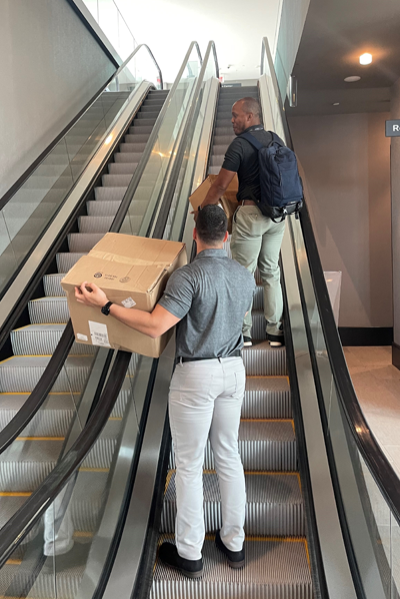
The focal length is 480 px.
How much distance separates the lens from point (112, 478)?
7.97 ft

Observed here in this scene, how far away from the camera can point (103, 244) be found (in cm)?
236

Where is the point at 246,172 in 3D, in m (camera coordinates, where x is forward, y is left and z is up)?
(3.27, -0.32, 0.87)

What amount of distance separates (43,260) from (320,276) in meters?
3.18

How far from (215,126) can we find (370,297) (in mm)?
4618

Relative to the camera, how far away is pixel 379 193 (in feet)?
31.3

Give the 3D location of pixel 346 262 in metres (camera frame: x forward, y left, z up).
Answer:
(9.72, -2.96, 0.76)

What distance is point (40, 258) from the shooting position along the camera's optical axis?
4.98 metres

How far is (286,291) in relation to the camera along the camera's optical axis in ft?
12.9

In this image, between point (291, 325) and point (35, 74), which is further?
point (35, 74)

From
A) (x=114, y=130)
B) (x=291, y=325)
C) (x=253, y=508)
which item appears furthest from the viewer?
(x=114, y=130)

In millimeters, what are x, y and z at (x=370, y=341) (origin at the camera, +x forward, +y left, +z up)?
(9789, -3468, -864)

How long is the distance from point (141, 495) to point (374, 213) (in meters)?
8.40

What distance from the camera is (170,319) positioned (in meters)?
2.07

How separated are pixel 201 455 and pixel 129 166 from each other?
214 inches

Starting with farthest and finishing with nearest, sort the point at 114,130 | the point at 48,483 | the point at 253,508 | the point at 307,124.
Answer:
the point at 307,124 > the point at 114,130 > the point at 253,508 > the point at 48,483

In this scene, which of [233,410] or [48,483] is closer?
[48,483]

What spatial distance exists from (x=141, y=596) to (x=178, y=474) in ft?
1.92

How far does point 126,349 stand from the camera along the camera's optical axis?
7.59 ft

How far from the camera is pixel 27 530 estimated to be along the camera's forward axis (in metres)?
1.52

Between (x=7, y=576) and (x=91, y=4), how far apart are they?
974 cm

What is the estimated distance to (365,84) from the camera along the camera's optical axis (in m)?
7.80

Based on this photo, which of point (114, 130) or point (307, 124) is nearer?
point (114, 130)
